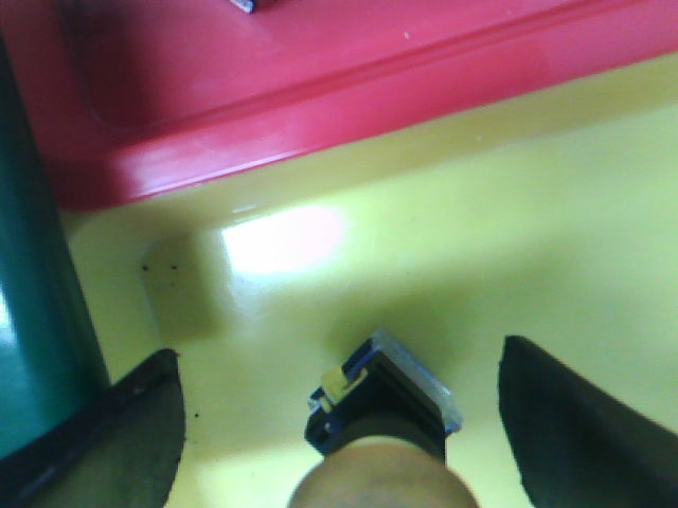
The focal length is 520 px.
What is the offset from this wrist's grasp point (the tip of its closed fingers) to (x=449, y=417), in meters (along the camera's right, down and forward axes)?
(0.030, 0.018, 0.032)

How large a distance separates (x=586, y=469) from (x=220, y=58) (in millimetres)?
145

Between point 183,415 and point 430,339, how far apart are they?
0.083 metres

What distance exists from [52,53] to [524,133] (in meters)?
0.146

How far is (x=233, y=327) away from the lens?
173mm

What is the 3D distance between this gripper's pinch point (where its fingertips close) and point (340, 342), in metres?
0.053

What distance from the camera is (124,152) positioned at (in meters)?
0.136

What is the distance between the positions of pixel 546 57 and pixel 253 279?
10.7 cm

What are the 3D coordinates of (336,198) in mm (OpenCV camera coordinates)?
(-2, -14, 166)

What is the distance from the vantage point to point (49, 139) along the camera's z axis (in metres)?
0.143

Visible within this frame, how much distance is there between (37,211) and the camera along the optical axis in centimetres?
11.6

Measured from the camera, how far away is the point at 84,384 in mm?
117

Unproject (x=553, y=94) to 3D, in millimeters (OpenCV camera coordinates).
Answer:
(60, -42, 150)

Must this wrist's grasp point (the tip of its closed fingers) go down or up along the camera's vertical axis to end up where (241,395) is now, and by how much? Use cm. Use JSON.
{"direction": "down", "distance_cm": 2.0}

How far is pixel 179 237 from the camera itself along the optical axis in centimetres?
17.1

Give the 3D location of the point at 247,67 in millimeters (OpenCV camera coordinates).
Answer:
(-29, -55, 162)

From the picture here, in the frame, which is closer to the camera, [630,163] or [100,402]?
[100,402]

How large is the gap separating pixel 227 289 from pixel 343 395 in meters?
0.058

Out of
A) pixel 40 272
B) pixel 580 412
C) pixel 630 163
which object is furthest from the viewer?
pixel 630 163

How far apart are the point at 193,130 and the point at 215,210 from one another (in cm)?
3.5

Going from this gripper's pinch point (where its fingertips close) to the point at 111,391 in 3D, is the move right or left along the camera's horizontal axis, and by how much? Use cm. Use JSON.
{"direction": "left", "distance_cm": 4.3}

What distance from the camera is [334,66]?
0.159 meters

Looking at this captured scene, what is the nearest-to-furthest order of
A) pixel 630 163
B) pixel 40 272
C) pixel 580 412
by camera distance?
pixel 580 412 → pixel 40 272 → pixel 630 163

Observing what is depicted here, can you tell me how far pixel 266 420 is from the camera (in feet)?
0.576

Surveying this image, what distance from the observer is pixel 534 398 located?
0.325ft

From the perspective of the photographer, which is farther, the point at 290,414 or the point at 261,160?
the point at 290,414

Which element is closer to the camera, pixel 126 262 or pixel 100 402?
pixel 100 402
